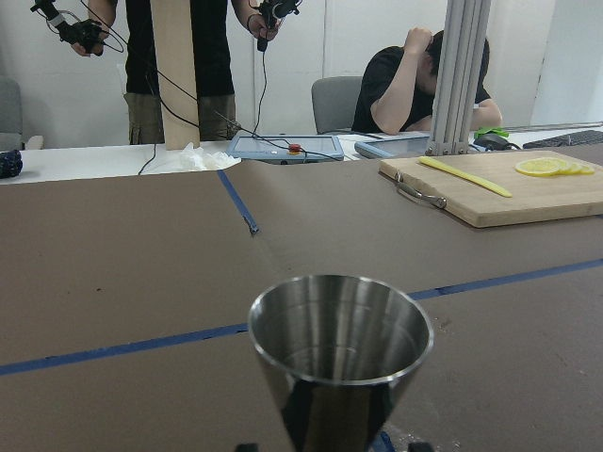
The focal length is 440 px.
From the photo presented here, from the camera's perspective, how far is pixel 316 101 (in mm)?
2073

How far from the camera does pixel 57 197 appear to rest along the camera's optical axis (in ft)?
1.79

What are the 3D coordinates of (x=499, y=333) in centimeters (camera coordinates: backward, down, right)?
(-30.6, 7.4, 13.8)

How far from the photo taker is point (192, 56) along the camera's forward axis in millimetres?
1147

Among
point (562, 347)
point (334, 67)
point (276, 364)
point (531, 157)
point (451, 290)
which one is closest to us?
point (276, 364)

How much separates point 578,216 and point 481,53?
331mm

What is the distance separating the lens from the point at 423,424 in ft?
0.76

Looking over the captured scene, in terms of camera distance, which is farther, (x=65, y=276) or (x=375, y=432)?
(x=65, y=276)

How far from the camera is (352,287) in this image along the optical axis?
0.14 metres

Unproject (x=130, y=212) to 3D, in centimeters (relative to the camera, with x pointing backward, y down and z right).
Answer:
(-50.3, -1.9, -19.7)

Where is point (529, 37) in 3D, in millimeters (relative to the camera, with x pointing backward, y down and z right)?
(-2359, -1035, 1232)

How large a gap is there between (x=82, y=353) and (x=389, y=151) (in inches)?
37.79

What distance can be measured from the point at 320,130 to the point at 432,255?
70.21 inches

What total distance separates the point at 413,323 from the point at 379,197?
0.46 m

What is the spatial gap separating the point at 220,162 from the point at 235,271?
1.797 ft

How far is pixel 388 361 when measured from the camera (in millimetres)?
129

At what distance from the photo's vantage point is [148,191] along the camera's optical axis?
22.64 inches

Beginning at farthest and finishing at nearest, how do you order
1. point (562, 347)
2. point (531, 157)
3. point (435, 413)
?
point (531, 157)
point (562, 347)
point (435, 413)

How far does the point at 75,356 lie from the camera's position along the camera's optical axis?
10.86 inches

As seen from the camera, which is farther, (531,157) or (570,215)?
(531,157)

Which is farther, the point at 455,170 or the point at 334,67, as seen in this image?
the point at 334,67

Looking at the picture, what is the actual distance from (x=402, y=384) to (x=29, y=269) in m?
0.37

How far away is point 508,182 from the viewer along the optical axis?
0.57 meters
